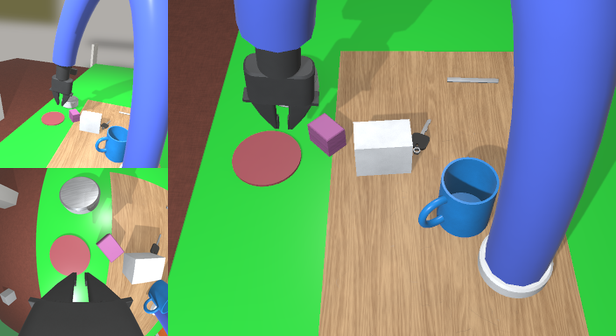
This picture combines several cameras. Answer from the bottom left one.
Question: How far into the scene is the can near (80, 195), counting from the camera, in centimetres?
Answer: about 14.6 cm

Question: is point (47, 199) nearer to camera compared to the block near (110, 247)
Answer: nope

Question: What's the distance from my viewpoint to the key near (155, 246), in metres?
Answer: about 0.176 m

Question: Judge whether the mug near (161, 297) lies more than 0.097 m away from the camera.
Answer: yep

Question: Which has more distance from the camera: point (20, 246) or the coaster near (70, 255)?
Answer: point (20, 246)

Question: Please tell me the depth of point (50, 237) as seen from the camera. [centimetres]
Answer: about 20.1 cm

